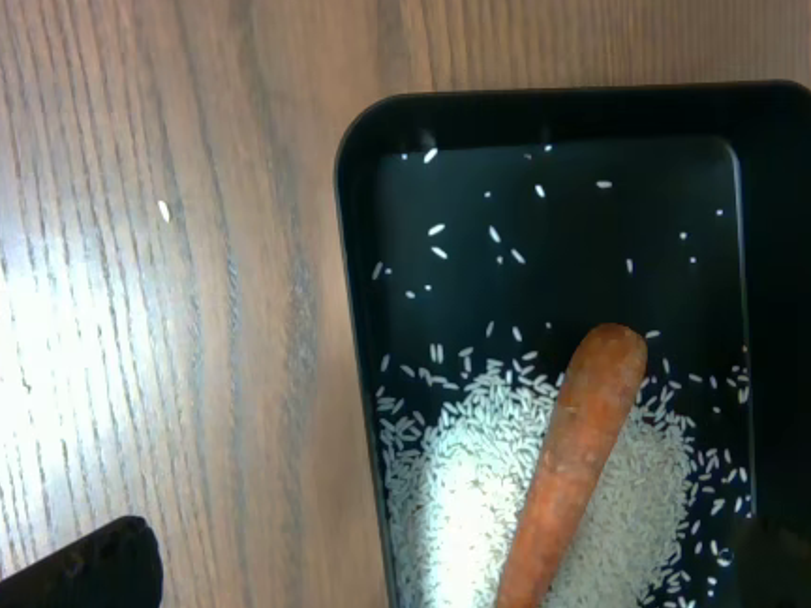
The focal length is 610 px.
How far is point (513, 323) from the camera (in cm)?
23.9
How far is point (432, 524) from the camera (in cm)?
23.8
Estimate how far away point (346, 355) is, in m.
0.228
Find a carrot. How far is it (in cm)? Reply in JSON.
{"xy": [607, 370], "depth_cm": 22.2}
